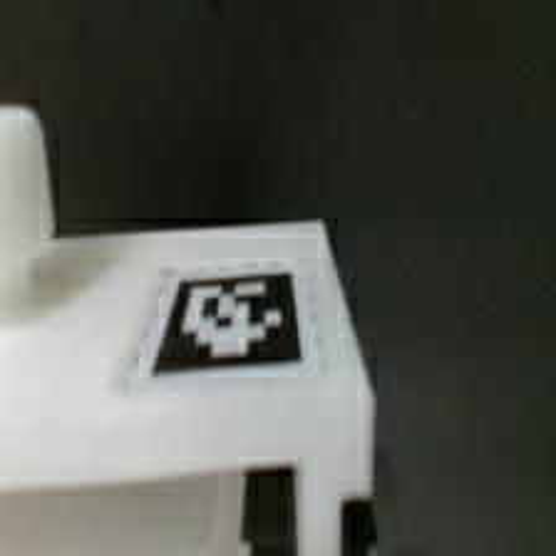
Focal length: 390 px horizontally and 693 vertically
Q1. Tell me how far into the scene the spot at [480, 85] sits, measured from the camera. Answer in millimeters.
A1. approx. 128 millimeters

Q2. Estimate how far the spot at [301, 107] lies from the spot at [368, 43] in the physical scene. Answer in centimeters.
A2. approx. 2.4 centimeters

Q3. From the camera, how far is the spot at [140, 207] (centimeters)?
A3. approx. 13.1 centimeters

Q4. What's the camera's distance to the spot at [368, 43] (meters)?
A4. approx. 0.124 meters

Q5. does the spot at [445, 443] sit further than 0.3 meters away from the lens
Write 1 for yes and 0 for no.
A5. 0

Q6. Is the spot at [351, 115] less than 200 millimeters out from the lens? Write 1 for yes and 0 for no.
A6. 1

